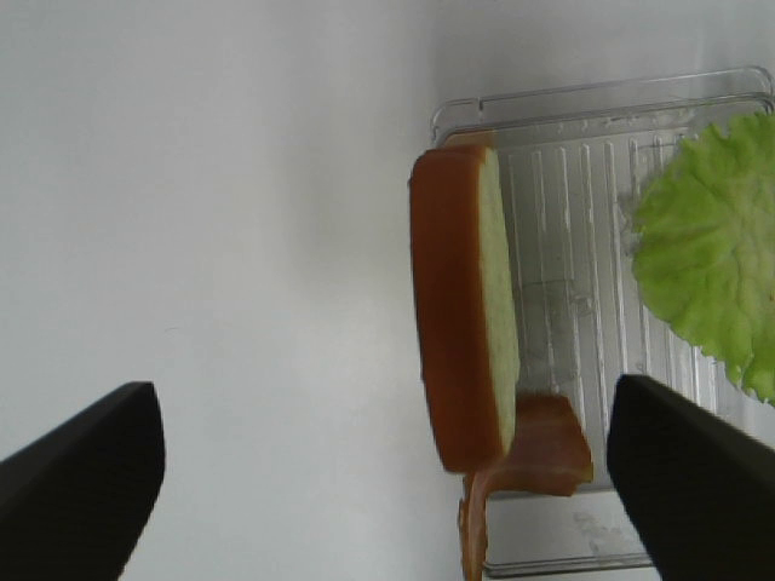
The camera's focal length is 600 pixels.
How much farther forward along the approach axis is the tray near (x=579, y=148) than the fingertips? About 0.183 metres
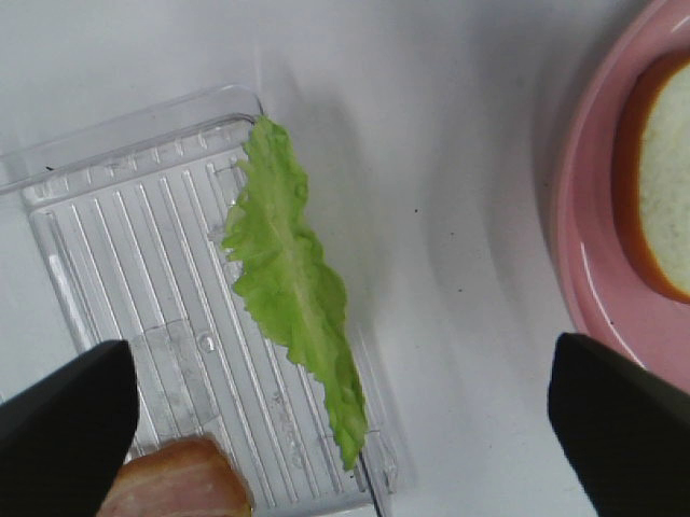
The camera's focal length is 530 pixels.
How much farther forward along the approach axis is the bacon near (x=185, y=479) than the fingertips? About 0.091 metres
